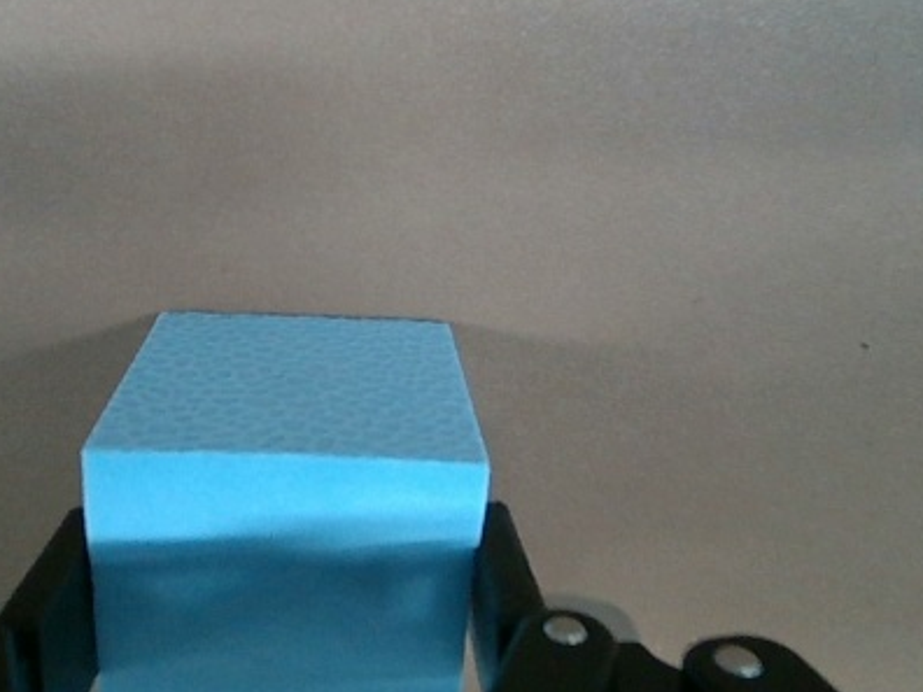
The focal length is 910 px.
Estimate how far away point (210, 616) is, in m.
0.135
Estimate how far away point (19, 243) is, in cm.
18.4
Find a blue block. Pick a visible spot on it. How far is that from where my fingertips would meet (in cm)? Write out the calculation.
Where the fingertips would meet: pixel (289, 544), depth ≈ 16.4 cm
Blue block: pixel (287, 467), depth ≈ 12.9 cm
Forward = object depth − fingertip depth = 12.9 − 16.4 = -3.5 cm
Right of the fingertips ≈ 0.2 cm
Down from the fingertips ≈ -2.4 cm
Straight-line distance = √(forward² + right² + down²) = √((-3.5)² + 0.2² + (-2.4)²) = 4.2 cm
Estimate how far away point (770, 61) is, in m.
0.176
